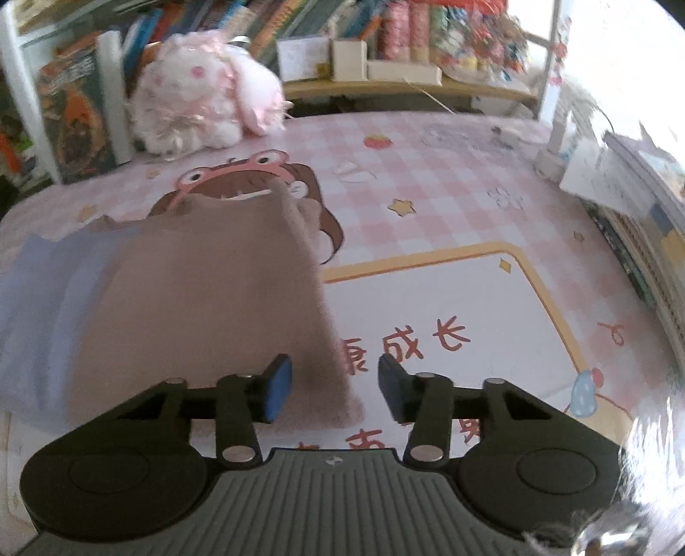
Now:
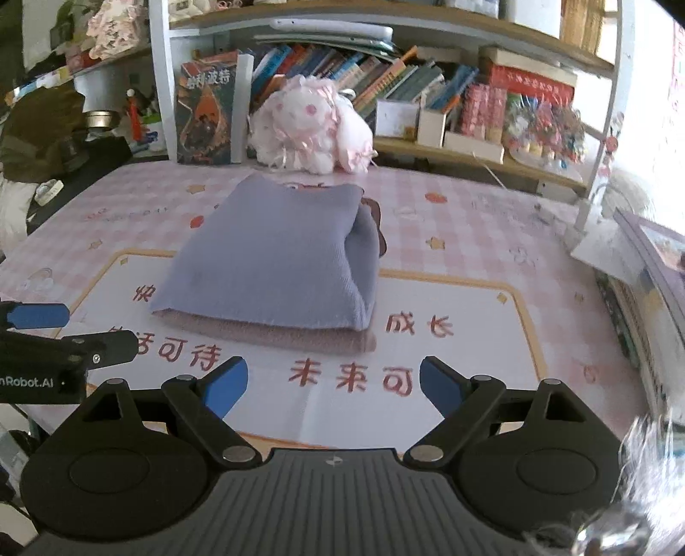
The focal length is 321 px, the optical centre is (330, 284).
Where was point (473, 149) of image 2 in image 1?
[404, 74]
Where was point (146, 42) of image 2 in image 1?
out of view
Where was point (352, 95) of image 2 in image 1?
[246, 42]
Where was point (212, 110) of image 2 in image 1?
[82, 110]
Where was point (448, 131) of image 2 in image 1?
[369, 59]
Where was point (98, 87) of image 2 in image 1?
out of view
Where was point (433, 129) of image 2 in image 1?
[351, 61]
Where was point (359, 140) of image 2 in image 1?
[266, 94]
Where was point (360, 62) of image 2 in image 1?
[247, 3]
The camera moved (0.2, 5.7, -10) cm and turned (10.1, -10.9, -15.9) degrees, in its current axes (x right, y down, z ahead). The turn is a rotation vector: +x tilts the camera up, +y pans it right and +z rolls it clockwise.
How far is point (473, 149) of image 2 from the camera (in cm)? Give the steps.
In image 1: (404, 74)
Lens distortion: too large to triangulate
Depth ~ 54.2 cm
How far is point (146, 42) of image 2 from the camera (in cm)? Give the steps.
In image 1: out of view, so can't triangulate
Depth ~ 48.2 cm
